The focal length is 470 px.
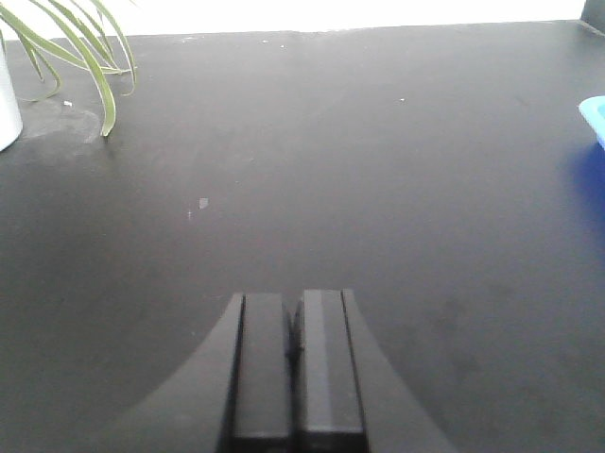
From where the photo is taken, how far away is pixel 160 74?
0.636 meters

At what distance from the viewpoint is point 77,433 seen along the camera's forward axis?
0.238 m

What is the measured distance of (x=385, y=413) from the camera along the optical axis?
0.244 ft

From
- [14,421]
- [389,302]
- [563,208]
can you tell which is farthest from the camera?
[563,208]

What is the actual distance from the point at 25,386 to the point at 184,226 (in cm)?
15.0

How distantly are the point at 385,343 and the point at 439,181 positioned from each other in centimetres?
17.7

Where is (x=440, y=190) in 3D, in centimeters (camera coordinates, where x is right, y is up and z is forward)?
(12.4, 1.3, 38.7)

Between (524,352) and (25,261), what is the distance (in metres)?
0.337

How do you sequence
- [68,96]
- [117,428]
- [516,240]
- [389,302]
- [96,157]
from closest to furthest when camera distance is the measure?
[117,428] → [389,302] → [516,240] → [96,157] → [68,96]

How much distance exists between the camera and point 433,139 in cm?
45.5

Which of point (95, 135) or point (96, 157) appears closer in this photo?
point (96, 157)

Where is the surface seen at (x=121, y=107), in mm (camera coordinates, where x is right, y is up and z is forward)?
(-201, 118, 554)

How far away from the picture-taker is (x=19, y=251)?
0.354 metres

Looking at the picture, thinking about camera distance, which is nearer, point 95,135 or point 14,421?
point 14,421

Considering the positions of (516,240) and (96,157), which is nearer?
(516,240)

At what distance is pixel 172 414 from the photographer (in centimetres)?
7.2

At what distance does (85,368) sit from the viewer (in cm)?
26.8

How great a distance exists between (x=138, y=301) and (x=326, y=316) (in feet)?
0.765

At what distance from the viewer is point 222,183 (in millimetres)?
413

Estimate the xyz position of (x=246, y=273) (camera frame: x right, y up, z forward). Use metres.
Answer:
(-0.031, -0.046, 0.322)

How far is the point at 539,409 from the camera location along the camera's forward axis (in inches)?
9.20

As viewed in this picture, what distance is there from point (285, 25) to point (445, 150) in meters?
0.447

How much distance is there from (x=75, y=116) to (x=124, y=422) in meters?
0.536
